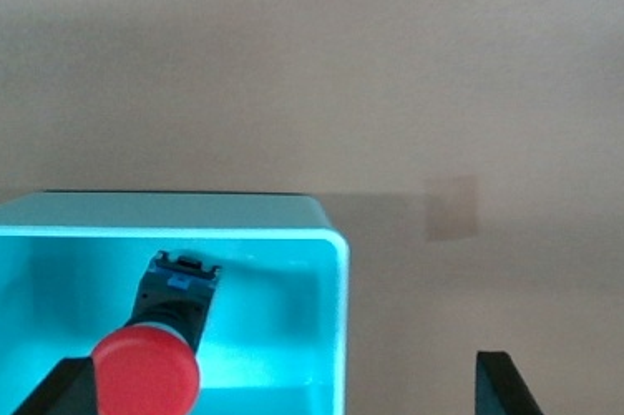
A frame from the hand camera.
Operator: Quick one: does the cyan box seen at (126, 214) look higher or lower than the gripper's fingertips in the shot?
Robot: higher
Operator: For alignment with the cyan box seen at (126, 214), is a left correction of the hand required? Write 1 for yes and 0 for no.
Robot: 1
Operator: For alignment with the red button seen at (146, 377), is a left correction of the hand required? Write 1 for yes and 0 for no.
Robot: 1
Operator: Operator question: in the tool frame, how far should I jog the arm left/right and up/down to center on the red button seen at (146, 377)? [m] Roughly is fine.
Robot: left 0.05, then down 0.02
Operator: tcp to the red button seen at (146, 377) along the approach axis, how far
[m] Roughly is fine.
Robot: 0.04
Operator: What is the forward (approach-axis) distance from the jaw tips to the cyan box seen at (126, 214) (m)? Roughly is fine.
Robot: 0.07
